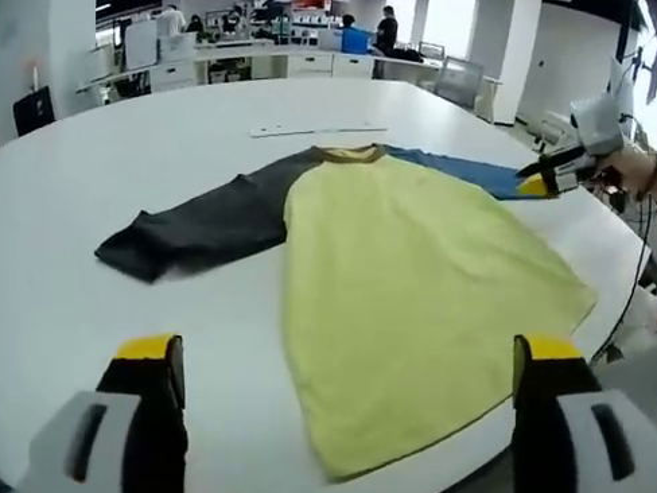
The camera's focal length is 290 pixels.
The spot at <529, 325> appears at a camera distance of 226 millimetres.
The distance between the lens and the spot at <552, 266> is 286 millimetres.
Looking through the camera, the spot at <252, 446> is about 152 millimetres away.
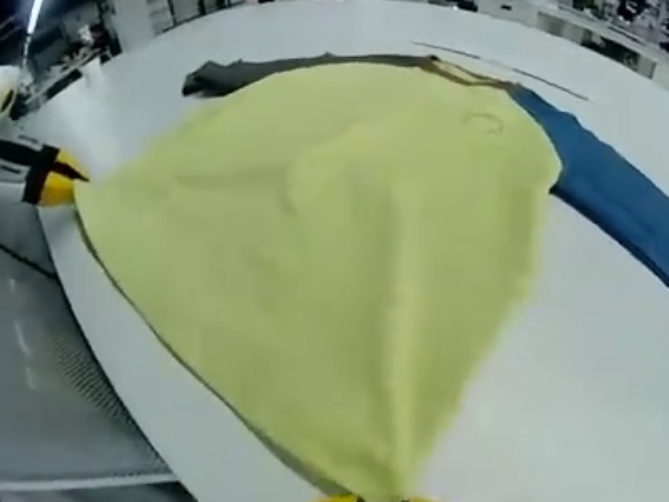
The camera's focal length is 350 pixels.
The spot at <629, 217> appears at a camera distance of 195 millimetres.
The distance between the lens and the spot at <304, 476> is 113 millimetres.
Looking through the camera, the spot at <219, 341> is about 158 millimetres away.
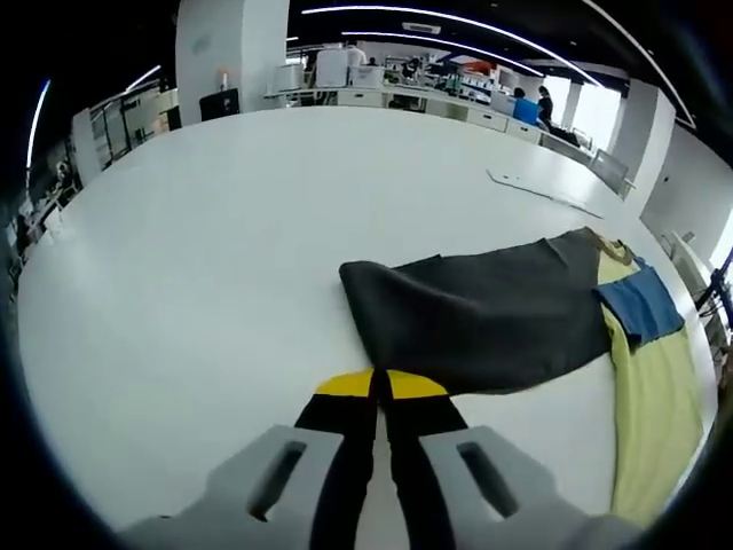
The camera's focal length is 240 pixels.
The spot at <306, 174> appears at a camera distance of 321 millimetres.
The distance between the lens and the spot at <324, 68> is 1517 millimetres.
Looking through the camera, the spot at <317, 322> is about 164 millimetres away.
